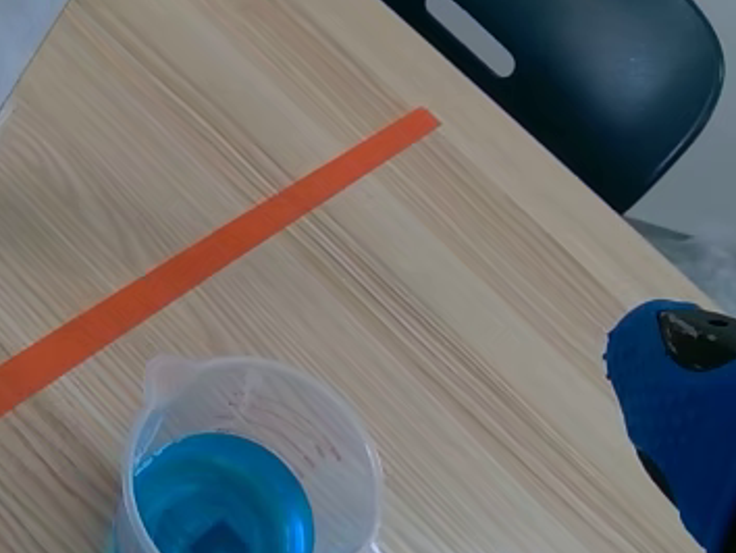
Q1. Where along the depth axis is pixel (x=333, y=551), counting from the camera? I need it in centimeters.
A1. It's roughly 31.0cm from the lens.

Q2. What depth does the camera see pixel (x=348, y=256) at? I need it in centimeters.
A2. It's about 47.4cm away.

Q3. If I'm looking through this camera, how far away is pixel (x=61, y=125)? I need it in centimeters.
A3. That's 44.2cm.

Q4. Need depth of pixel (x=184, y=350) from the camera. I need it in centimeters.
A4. Roughly 39.7cm from the viewpoint.

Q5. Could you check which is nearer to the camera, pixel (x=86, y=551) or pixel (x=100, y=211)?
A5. Pixel (x=86, y=551), by the look of it.

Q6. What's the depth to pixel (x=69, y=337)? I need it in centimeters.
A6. Roughly 37.5cm.

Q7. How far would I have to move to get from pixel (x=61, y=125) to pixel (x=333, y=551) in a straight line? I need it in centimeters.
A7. Roughly 27.7cm in a straight line.

